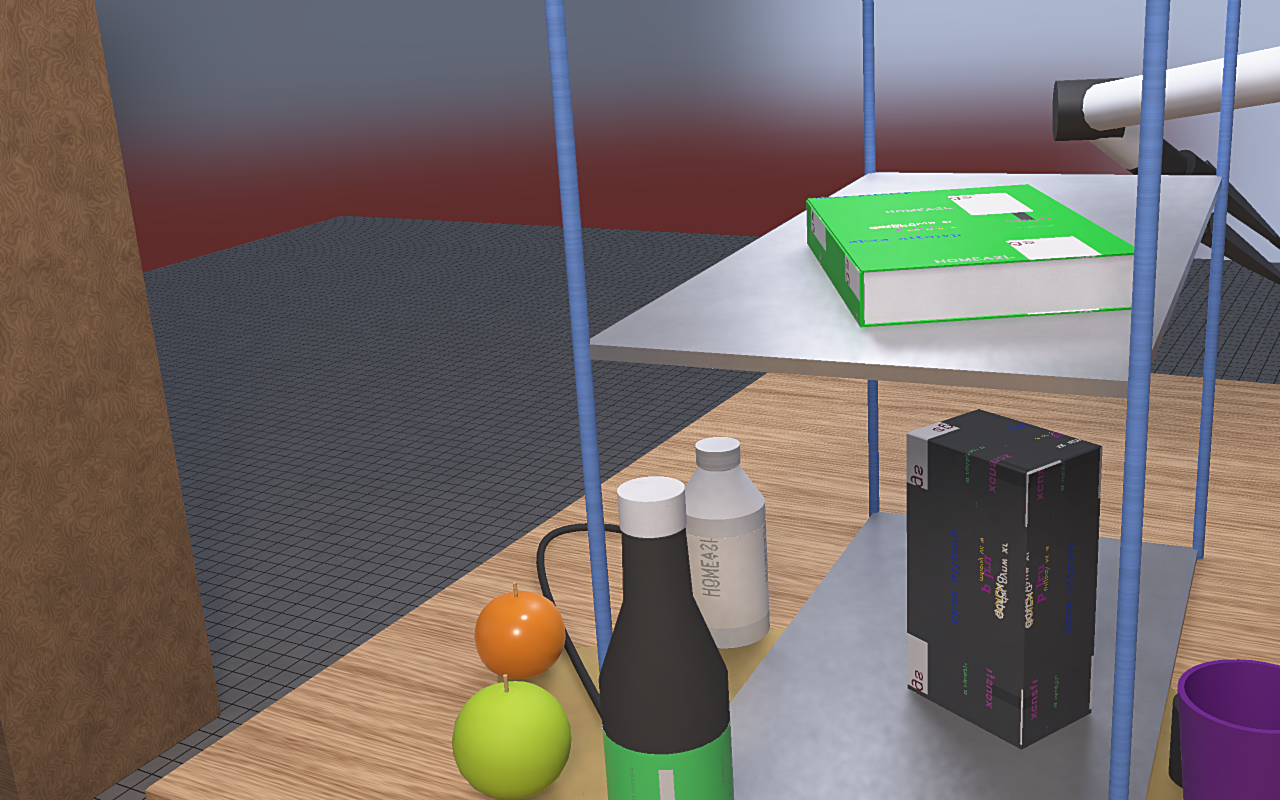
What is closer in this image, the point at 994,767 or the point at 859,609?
the point at 994,767

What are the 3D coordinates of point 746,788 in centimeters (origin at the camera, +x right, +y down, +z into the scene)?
(6.0, 21.8, 78.3)

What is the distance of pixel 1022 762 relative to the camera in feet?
2.593

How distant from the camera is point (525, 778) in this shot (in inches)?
30.44

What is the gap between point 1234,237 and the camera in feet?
4.380

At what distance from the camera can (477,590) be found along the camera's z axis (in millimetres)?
1071

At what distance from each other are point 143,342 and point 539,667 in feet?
4.646

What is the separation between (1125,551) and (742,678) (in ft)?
1.274

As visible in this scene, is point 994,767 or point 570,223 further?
point 994,767

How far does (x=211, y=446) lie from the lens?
3.679m

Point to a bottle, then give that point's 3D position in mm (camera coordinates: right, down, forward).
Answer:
[727,545], at (58, 97, 930)

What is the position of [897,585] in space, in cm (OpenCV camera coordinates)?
(18.6, 13.4, 101.2)

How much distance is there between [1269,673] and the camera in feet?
2.240

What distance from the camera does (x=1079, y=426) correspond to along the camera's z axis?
1.329 m

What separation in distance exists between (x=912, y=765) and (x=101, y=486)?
160.6 cm

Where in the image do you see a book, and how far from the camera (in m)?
(966, 256), 0.655 m

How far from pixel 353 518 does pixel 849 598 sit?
2.289m

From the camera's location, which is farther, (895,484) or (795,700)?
(895,484)

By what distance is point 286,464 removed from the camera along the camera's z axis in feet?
11.513
